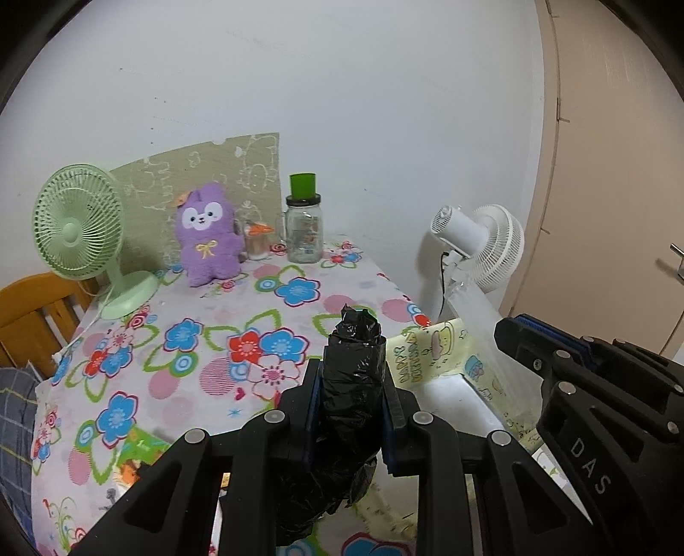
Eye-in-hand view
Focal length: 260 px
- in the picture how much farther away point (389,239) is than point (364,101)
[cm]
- 26.2 cm
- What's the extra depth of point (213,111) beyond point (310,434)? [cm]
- 34.6 cm
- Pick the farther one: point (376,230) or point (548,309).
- point (548,309)
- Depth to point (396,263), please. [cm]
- 85.2 cm
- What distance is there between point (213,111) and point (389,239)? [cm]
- 61.1 cm
